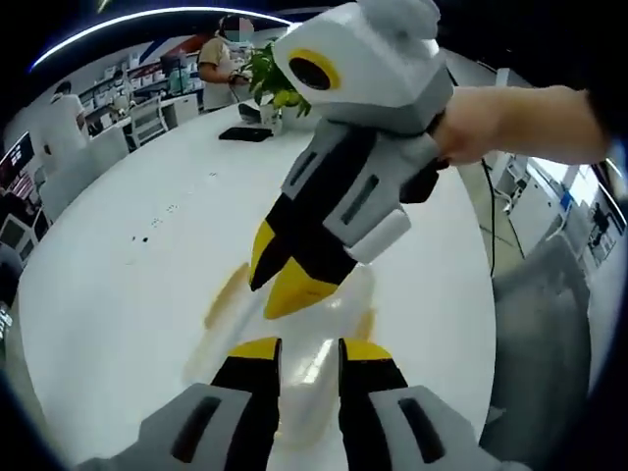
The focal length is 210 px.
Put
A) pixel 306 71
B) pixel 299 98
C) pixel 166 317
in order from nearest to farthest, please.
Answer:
1. pixel 306 71
2. pixel 166 317
3. pixel 299 98

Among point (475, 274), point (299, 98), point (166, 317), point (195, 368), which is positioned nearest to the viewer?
point (195, 368)

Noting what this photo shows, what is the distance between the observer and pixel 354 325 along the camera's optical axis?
217 millimetres

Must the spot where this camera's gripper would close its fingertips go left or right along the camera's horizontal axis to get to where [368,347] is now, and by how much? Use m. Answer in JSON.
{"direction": "right", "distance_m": 0.031}

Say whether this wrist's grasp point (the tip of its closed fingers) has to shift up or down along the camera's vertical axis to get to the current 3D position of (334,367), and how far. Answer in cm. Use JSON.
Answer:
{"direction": "down", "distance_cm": 7.6}

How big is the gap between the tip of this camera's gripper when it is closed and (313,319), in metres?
0.101

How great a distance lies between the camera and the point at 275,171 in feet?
1.377

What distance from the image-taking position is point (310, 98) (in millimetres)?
93

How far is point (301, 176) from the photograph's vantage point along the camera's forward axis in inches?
4.99

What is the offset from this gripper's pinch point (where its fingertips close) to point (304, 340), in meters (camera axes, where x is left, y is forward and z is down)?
(0.004, 0.078, 0.051)

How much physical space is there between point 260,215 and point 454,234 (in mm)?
360

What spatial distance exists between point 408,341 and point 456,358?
7.8cm

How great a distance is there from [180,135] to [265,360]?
0.864 meters

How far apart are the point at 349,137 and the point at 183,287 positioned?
0.252 metres

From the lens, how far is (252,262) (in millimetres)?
140

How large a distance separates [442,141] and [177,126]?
3.346 meters

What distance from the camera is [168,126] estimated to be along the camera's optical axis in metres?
2.176

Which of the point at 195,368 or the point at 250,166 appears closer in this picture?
the point at 195,368

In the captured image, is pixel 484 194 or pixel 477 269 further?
pixel 484 194

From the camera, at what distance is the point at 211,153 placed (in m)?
0.480

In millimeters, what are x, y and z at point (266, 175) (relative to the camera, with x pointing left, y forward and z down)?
(92, 406, -140)

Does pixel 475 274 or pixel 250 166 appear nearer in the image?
pixel 475 274

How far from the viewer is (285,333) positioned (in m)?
0.206

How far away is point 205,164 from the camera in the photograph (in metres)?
0.438

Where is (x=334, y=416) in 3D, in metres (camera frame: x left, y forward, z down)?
(-0.022, 0.148, 0.167)

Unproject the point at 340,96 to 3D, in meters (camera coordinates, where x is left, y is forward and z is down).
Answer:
(-0.013, 0.074, -0.064)

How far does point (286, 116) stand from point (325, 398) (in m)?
0.691
